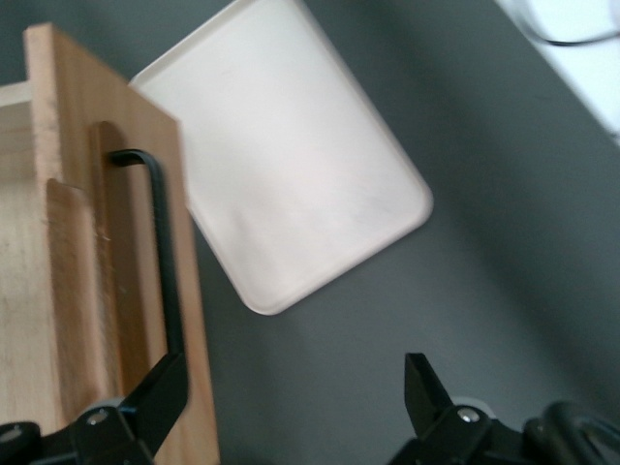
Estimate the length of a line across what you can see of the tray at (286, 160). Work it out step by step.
Actual size ≈ 39.7 cm
Edges: (200, 26), (350, 268)
Size in pixels = √((350 − 200)² + (268 − 26)²) = 285 px
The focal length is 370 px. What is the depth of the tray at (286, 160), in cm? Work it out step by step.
Distance = focal length × actual size ÷ size in pixels = 370 × 39.7 ÷ 285 = 51.5 cm
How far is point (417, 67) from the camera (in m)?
0.477
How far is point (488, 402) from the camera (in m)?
0.446
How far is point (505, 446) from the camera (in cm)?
9.2
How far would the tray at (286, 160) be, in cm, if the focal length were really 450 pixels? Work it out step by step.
Distance = focal length × actual size ÷ size in pixels = 450 × 39.7 ÷ 285 = 62.7 cm
